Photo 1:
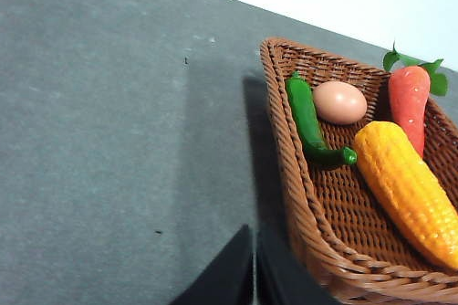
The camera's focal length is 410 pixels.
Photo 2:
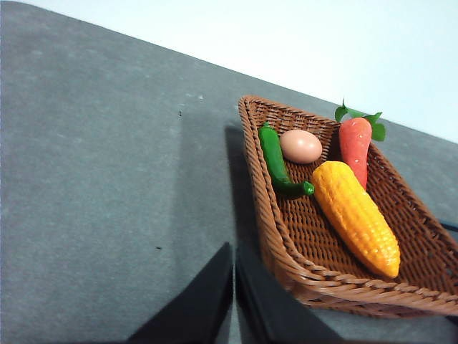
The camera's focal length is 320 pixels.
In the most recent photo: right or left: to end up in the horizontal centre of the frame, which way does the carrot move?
left
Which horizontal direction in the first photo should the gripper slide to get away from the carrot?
left
